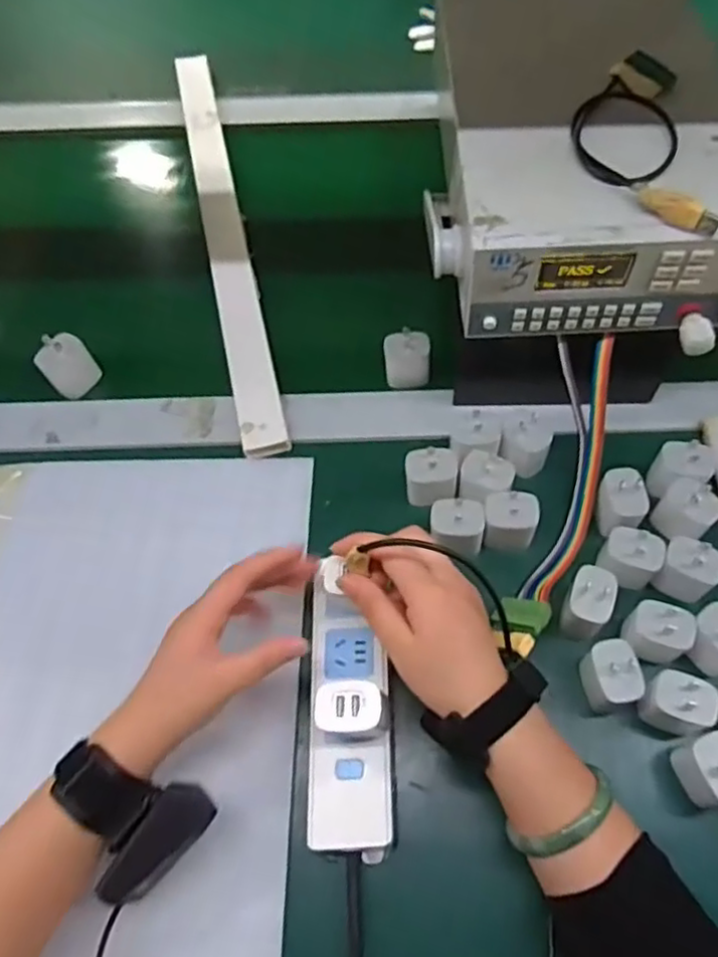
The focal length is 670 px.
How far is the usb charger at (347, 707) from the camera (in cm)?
43.3
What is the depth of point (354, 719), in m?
0.451
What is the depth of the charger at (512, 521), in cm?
52.7
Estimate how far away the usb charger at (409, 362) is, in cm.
62.0
